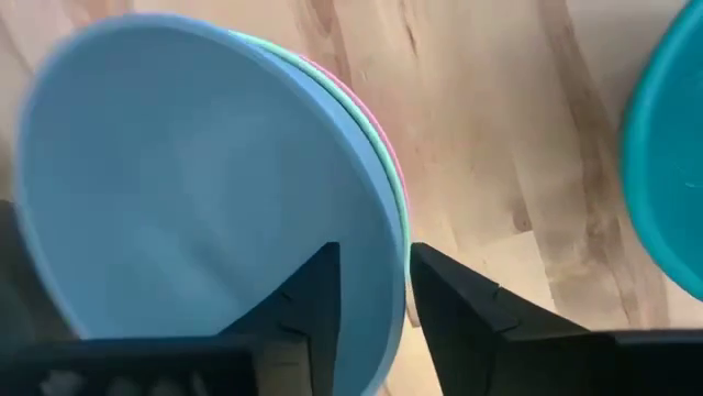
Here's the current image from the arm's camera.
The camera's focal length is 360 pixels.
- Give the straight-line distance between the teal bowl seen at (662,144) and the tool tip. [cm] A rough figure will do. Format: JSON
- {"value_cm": 17}
